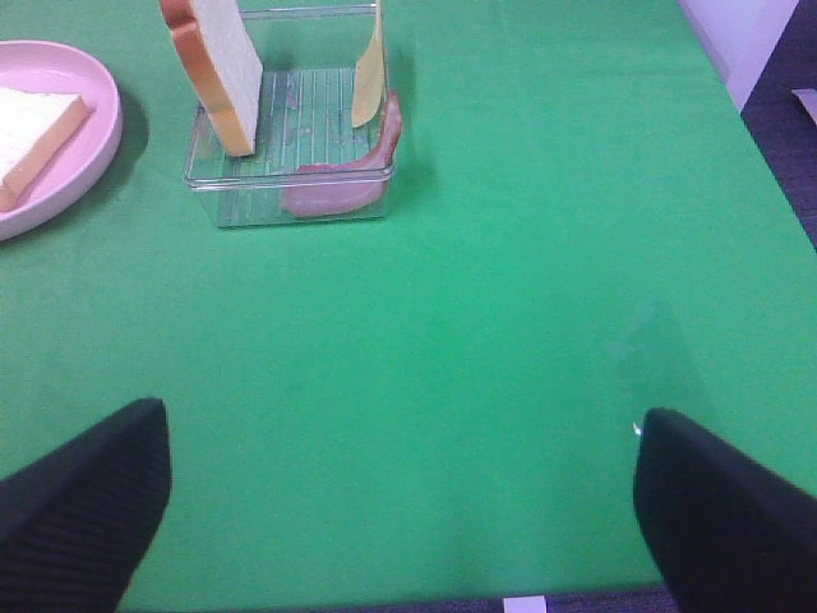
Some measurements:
**I need to line up with the bread slice at (x=211, y=38). How far sideways? Roughly is fine.**
Left: 12 cm

**Measured only along the gripper's pointing direction, how far away from the fingertips is the bread slice at (x=211, y=38)? Roughly is fine.**
34 cm

